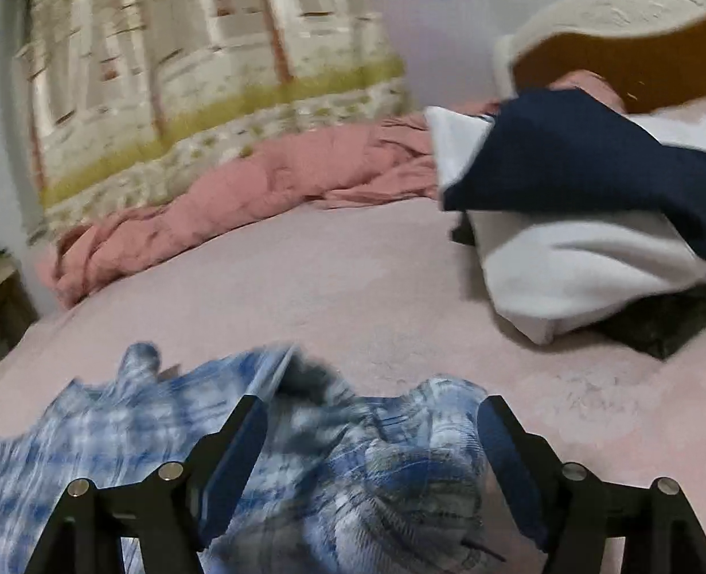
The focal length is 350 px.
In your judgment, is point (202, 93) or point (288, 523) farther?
point (202, 93)

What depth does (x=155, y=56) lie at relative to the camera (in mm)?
988

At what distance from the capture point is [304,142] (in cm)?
93.3

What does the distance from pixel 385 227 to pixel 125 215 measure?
938 millimetres

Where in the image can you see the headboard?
(660, 46)

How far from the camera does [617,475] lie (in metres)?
0.12

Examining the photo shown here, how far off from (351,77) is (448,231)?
2.993 ft

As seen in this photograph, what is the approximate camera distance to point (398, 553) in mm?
88

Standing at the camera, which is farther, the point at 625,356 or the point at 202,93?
the point at 202,93

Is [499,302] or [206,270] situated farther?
[206,270]

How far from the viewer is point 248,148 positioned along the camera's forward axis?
1.10 meters

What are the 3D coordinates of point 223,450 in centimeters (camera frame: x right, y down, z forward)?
(-3.4, 4.1, 8.0)

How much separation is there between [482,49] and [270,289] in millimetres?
1364

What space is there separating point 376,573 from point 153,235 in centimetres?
109.1

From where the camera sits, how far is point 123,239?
935 millimetres

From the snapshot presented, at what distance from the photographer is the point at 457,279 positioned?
367 mm

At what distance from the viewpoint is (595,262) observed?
0.16 meters

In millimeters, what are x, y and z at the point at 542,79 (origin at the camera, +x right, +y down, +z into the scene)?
(655, -748, 967)
